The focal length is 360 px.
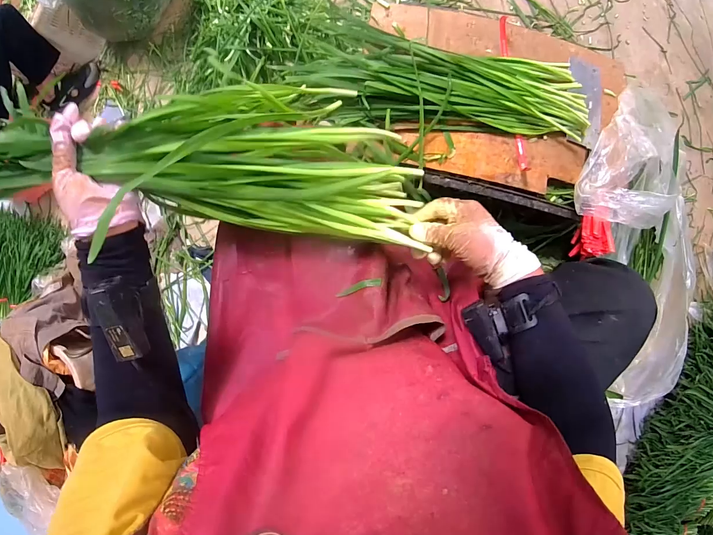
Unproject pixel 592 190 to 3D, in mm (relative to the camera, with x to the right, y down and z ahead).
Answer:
(368, -111, 456)

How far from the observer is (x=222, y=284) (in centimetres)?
39.0

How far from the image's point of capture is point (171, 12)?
0.854 meters

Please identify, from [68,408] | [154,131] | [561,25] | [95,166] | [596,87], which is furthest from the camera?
[561,25]

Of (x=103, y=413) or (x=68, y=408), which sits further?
(x=68, y=408)

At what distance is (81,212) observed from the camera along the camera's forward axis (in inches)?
9.01

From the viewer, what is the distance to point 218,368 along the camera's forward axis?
15.03 inches

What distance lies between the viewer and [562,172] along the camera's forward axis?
507 mm

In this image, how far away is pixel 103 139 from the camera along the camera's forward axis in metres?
0.230

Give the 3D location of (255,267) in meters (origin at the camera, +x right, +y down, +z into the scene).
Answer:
(-0.113, 0.000, 0.393)

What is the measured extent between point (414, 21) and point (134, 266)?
0.573m

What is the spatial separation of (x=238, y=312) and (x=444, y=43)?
0.529 meters

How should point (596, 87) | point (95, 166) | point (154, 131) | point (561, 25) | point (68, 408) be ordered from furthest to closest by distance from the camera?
1. point (561, 25)
2. point (68, 408)
3. point (596, 87)
4. point (154, 131)
5. point (95, 166)

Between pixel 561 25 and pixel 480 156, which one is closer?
pixel 480 156

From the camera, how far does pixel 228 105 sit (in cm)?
33.0

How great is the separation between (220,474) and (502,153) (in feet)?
1.817

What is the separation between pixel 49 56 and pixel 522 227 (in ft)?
4.978

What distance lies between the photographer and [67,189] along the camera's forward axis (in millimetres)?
221

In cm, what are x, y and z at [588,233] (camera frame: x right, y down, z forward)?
(38.6, -5.0, 50.1)

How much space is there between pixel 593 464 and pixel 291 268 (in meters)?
0.362

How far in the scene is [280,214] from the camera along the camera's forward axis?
1.069 ft

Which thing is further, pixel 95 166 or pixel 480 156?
pixel 480 156

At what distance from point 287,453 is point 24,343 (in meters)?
0.819
